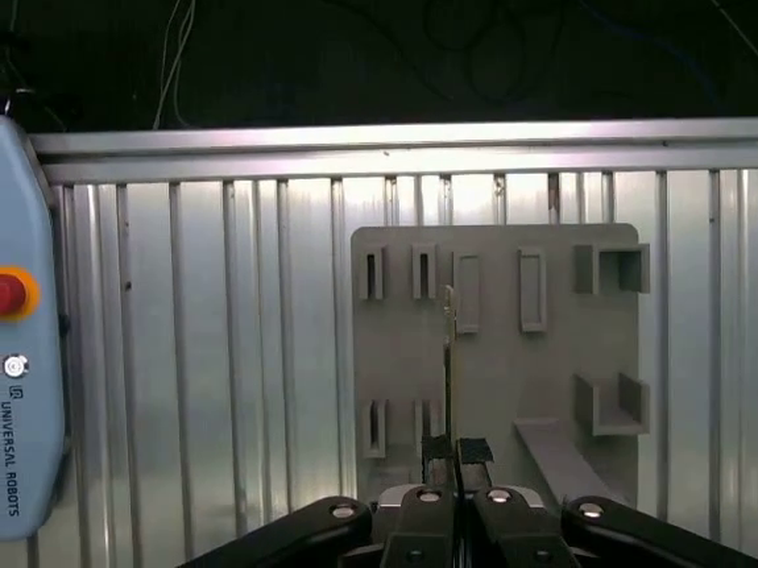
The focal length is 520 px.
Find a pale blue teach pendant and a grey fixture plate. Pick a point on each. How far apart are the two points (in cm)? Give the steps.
Pale blue teach pendant: at (29, 385), depth ≈ 35.2 cm
Grey fixture plate: at (527, 377), depth ≈ 37.8 cm
Offset across the image ≈ 34.5 cm
Depth offset = 37.8 - 35.2 = 2.6 cm
Distance = sqrt(offset across the image^2 + depth offset^2) = sqrt(34.5^2 + 2.6^2) = 34.6 cm
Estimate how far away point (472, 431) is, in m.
0.379
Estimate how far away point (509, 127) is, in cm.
38.0
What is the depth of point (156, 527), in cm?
39.0
